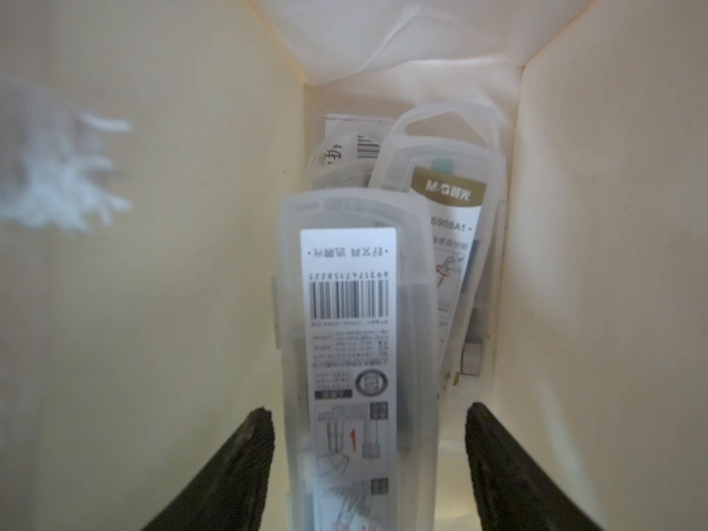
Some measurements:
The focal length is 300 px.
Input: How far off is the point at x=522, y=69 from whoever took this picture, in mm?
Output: Depth: 138 mm.
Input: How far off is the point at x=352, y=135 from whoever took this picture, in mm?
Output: Depth: 144 mm.
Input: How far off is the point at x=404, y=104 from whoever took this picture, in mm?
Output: Depth: 140 mm.
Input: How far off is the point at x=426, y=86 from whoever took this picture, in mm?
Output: Depth: 138 mm.
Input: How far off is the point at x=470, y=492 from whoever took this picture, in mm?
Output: Depth: 163 mm.
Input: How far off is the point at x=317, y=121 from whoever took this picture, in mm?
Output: Depth: 146 mm.
